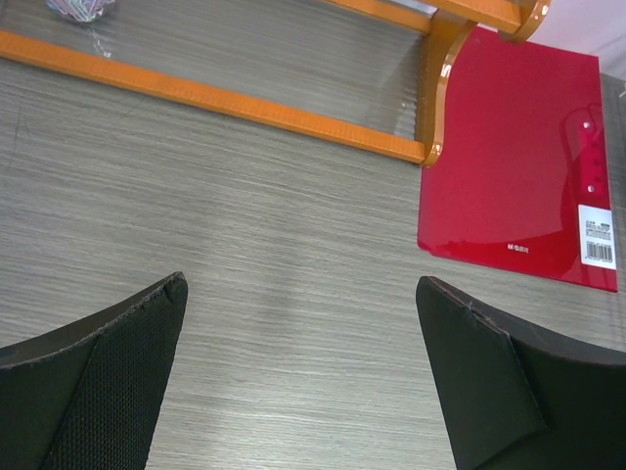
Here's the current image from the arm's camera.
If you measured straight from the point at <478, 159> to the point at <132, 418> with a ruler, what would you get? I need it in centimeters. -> 41.8
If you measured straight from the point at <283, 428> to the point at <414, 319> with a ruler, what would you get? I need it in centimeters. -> 15.0
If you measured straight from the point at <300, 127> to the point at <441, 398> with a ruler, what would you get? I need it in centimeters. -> 28.5
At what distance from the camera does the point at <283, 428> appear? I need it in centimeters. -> 30.7
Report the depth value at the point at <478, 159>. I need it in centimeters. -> 42.3
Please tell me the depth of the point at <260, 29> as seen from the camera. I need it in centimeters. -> 40.2
